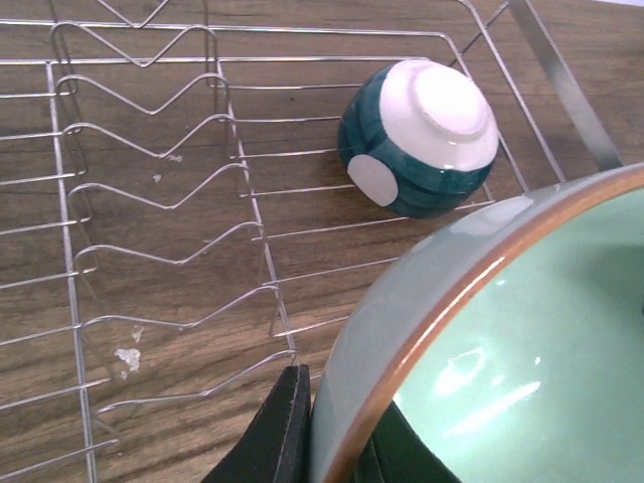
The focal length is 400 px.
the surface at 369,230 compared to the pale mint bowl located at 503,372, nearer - The pale mint bowl located at 503,372
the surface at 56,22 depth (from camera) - 0.293 metres
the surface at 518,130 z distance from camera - 0.401 metres
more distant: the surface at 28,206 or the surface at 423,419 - The surface at 28,206
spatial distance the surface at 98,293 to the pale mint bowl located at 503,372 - 0.225 metres
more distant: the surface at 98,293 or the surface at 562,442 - The surface at 98,293
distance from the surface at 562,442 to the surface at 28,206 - 0.300 metres
